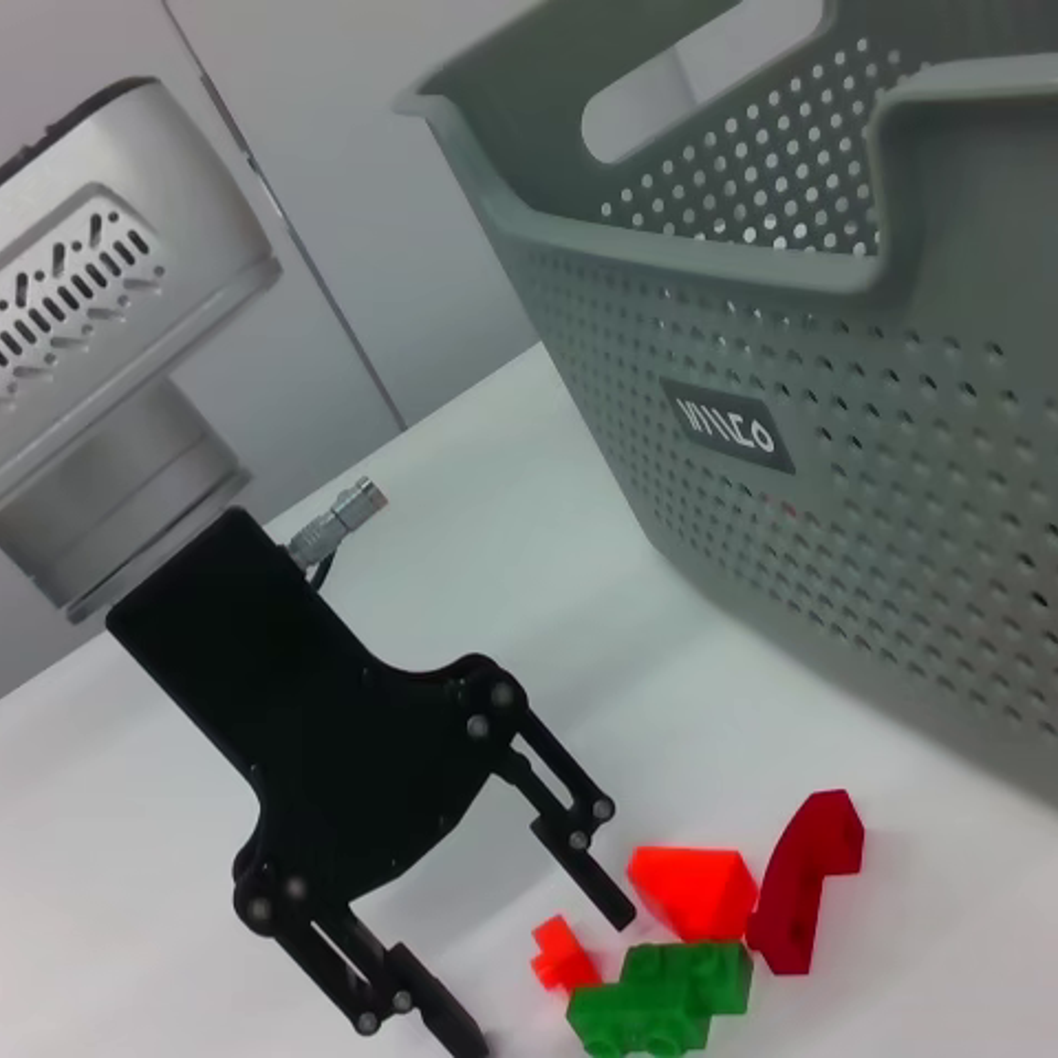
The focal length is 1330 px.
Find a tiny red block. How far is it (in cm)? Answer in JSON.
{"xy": [560, 957], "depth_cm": 35.7}
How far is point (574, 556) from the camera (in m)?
0.552
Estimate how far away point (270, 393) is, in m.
0.812
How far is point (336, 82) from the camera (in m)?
0.764
